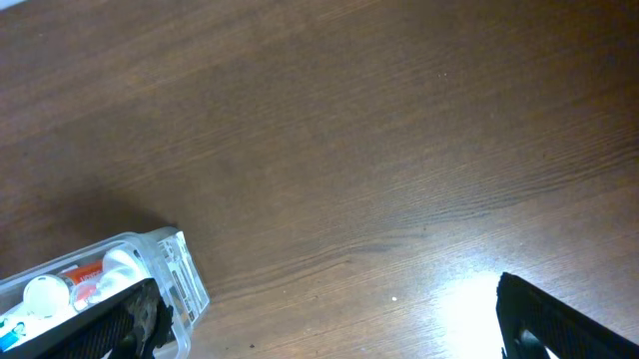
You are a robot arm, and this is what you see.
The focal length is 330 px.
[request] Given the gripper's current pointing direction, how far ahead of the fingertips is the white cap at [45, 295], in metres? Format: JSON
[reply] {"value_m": 0.116}
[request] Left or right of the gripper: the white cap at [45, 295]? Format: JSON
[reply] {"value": "left"}
